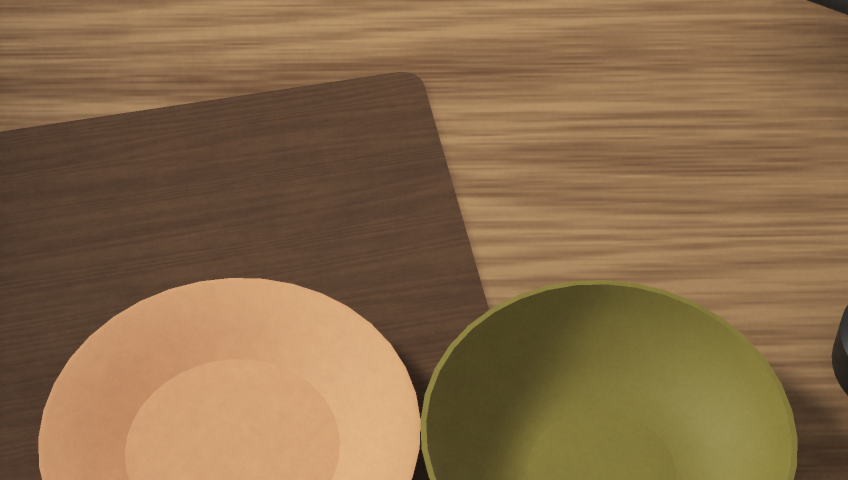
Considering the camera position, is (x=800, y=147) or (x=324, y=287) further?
(x=800, y=147)

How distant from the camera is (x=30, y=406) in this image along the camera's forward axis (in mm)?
1038

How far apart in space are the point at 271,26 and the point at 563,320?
1.023ft

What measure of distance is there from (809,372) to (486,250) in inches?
7.79

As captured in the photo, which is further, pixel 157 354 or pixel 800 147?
pixel 800 147

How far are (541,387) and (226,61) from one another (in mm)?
318

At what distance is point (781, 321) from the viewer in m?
1.078

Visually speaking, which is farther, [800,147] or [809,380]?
[800,147]

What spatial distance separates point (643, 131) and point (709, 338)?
7.39 inches

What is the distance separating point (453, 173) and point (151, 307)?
20.7 cm

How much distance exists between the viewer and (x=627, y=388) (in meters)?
1.040

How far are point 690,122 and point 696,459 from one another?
0.817ft

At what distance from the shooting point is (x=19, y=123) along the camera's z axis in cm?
117.0

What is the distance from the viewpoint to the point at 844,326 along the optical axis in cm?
103.6

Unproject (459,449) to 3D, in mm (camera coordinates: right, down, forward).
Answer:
(19, 110, 999)

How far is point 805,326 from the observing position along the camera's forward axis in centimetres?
107.6

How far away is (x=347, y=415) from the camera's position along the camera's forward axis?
1028 millimetres

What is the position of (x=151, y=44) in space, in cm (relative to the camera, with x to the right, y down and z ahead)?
(-17.4, -12.5, 121.3)

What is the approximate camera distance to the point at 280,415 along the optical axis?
3.381ft

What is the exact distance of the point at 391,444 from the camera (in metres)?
1.005

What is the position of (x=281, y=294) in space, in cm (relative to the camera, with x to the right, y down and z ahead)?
(-8.0, 3.1, 106.2)
